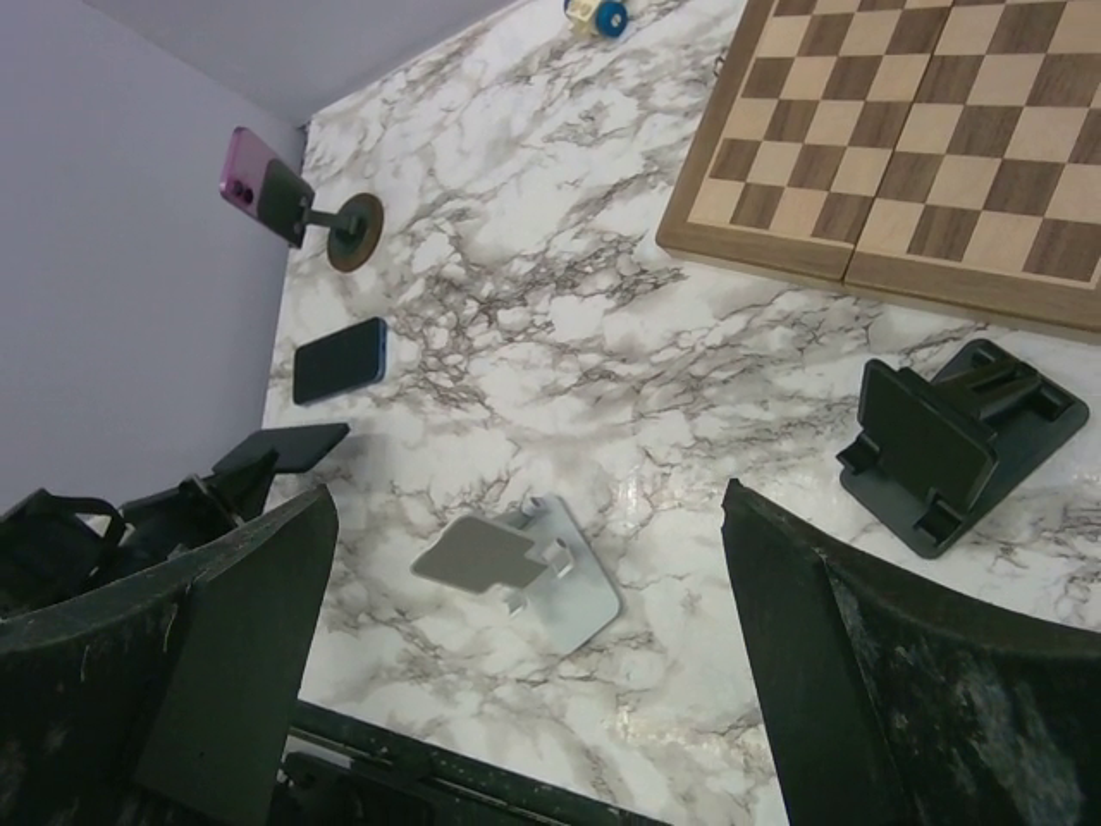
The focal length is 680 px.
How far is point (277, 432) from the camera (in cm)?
67.8
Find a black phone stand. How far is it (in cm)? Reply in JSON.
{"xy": [950, 443], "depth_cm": 29.0}
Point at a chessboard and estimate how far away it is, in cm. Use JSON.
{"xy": [891, 147], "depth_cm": 40.7}
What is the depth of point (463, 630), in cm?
56.3
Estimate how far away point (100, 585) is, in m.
0.475
